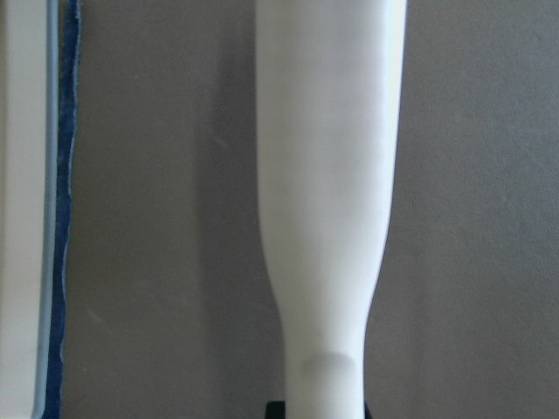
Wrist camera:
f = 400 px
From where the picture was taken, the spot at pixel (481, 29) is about 202 millimetres away.
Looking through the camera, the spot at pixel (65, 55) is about 203 millimetres away.
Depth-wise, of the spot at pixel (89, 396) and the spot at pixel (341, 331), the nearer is the spot at pixel (341, 331).
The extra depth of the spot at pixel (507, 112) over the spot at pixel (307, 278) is 82 millimetres.
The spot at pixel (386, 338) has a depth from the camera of 208 millimetres.
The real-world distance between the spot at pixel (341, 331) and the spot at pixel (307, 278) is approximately 19 millimetres.
